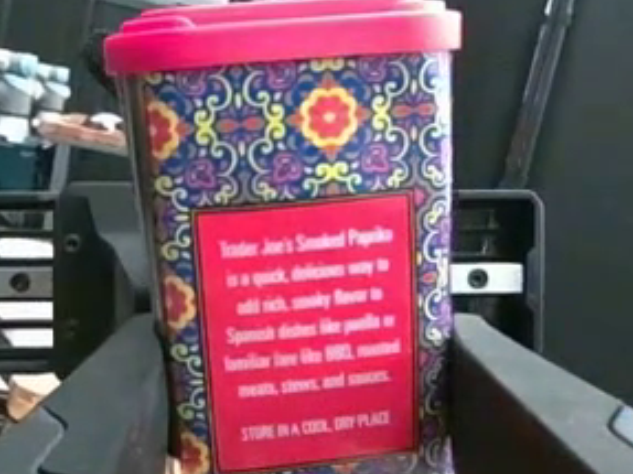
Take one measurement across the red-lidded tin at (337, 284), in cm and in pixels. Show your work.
Physical size: about 3.8 cm
Endpoints: (158, 298), (446, 277)
Size in pixels = sqrt((446 - 158)^2 + (298 - 277)^2) = 289 px
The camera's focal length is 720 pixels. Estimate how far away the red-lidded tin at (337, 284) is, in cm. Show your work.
Depth = focal length * physical size / size in pixels = 720 * 3.8 / 289 = 9.5 cm
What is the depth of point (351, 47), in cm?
8.8
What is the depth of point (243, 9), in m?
0.088
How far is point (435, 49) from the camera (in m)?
0.091
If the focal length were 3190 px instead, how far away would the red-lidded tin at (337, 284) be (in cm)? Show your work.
Depth = focal length * physical size / size in pixels = 3190 * 3.8 / 289 = 41.9 cm
